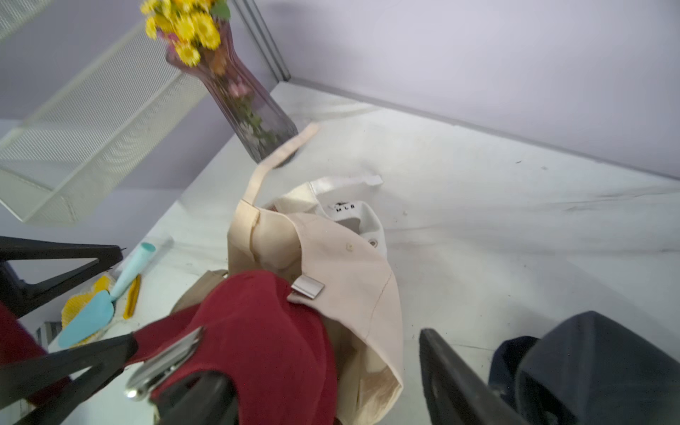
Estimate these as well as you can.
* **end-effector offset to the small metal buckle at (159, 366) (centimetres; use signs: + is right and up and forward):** [-7, -1, 0]
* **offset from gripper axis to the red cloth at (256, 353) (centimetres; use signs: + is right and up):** [-3, 0]
